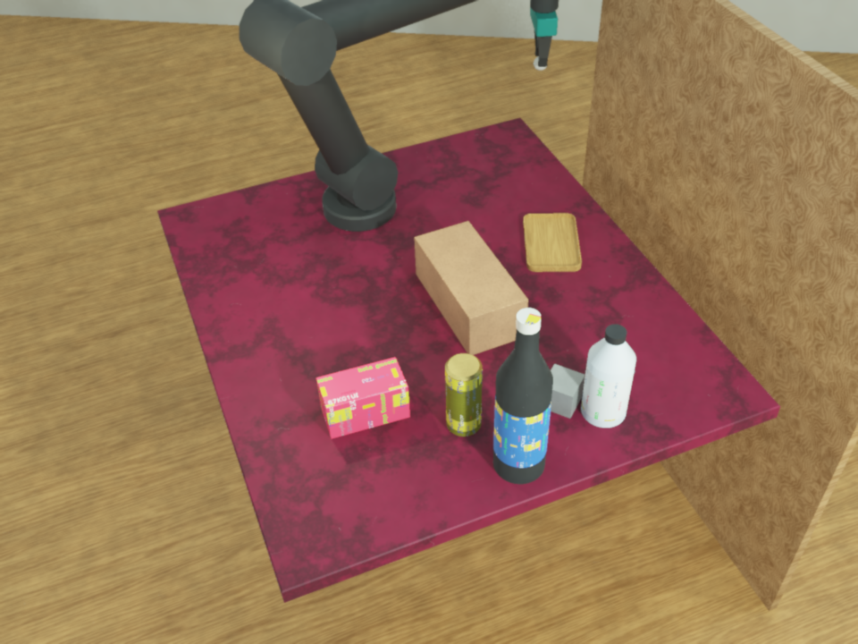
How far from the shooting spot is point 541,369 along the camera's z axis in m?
1.19

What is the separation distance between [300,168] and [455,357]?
6.682 feet

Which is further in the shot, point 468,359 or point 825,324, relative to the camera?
point 825,324

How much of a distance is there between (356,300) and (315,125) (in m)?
0.31

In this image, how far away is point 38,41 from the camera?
12.891 ft

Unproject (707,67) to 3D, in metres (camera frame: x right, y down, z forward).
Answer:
(0.497, -0.454, 1.640)

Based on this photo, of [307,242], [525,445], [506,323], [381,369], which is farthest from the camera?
[307,242]

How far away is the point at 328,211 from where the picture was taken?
1.74 m

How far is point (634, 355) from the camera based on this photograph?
1326 millimetres

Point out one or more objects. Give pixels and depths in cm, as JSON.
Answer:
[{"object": "tray", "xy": [551, 242], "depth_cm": 169.9}]

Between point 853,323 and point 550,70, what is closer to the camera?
point 853,323

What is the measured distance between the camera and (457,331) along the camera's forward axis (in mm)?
1526

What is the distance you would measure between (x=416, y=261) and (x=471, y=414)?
0.37 m

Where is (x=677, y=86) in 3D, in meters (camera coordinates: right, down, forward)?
(0.472, -0.446, 1.741)

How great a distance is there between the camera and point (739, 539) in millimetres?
2019

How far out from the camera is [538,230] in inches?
67.94

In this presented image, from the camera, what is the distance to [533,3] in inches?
71.83

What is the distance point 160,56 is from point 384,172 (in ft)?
8.16
